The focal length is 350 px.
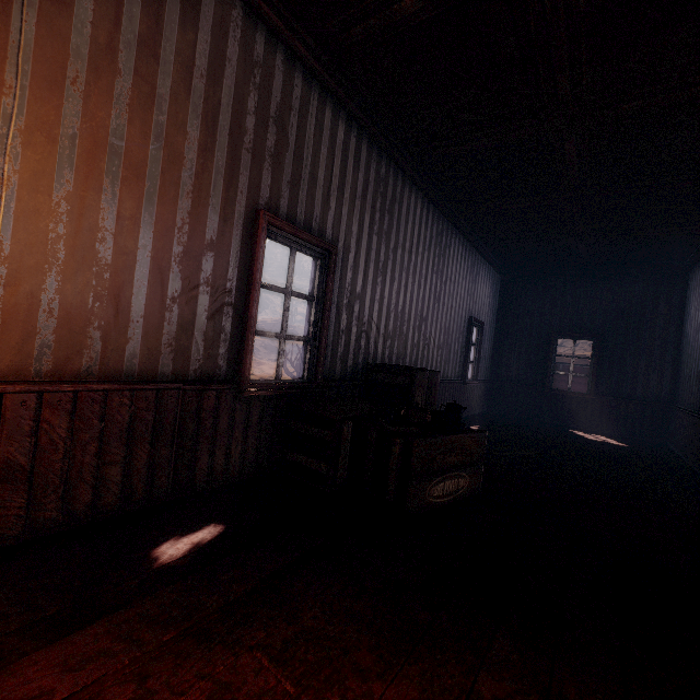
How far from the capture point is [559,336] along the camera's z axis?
8.86 meters

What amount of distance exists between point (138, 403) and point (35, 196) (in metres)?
1.26

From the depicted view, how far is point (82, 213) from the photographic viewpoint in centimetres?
198

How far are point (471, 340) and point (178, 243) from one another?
280 inches

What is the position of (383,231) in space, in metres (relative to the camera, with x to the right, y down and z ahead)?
(0.44, -1.55, 4.58)

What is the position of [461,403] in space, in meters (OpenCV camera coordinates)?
(2.48, 1.19, 7.83)

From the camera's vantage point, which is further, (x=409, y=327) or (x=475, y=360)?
(x=475, y=360)

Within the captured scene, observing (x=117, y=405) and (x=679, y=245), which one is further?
(x=679, y=245)

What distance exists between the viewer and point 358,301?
14.0 ft

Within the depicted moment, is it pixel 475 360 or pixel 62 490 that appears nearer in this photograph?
pixel 62 490

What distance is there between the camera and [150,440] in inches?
93.3

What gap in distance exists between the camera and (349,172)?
12.8 ft

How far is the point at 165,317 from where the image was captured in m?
2.41

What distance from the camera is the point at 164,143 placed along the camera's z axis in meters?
2.30

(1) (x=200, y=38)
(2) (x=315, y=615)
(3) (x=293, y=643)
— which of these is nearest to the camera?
(3) (x=293, y=643)

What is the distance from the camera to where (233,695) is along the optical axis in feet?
3.96

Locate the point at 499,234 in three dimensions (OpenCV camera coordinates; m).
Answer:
(3.08, -2.38, 7.22)

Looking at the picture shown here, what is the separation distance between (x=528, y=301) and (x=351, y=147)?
731 centimetres

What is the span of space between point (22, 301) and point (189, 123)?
1565 millimetres

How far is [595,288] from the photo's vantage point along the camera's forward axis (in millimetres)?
8523

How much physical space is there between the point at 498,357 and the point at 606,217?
4530mm

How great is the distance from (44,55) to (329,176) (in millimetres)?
2308

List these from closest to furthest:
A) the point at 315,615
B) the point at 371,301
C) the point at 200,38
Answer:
the point at 315,615
the point at 200,38
the point at 371,301
